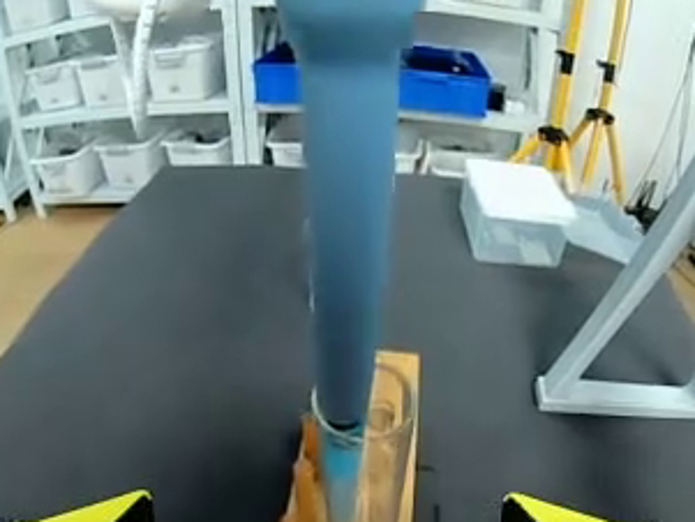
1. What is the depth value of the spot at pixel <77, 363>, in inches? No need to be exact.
14 in.
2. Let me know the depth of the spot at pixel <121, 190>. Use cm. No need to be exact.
209 cm.
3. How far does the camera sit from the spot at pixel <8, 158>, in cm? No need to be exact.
216 cm.
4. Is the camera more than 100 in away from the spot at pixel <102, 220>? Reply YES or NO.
NO.
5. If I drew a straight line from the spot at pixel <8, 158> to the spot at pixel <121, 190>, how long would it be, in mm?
832 mm.
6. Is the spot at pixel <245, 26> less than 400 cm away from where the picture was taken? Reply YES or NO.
YES.
